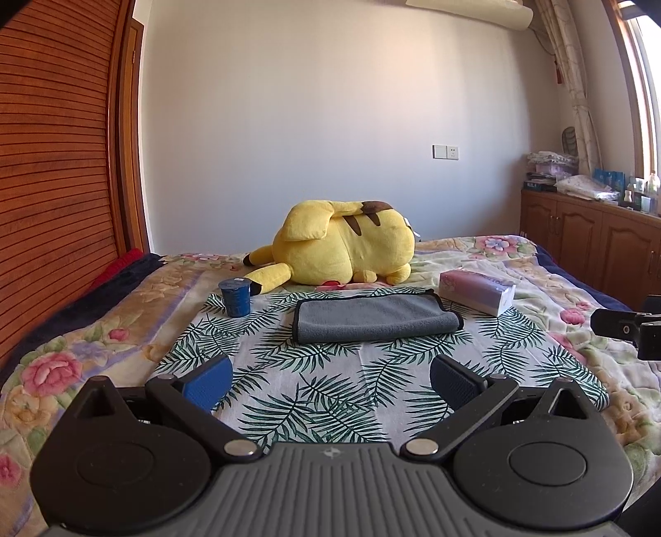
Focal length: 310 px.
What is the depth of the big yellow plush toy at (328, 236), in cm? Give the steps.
Real size ≈ 21.2 cm
Edges: (326, 200), (331, 280)
Size in the image = √((331 - 326)² + (280 - 200)²) = 80 px
Depth = focal length × real size / size in the image = 310 × 21.2 / 80 = 82.2 cm
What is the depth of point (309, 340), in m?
0.49
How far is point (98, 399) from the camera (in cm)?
7.2
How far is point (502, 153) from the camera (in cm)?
165.1
